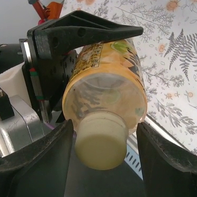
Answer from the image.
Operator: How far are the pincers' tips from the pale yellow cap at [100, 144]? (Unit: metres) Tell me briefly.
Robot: Distance is 0.025 m.
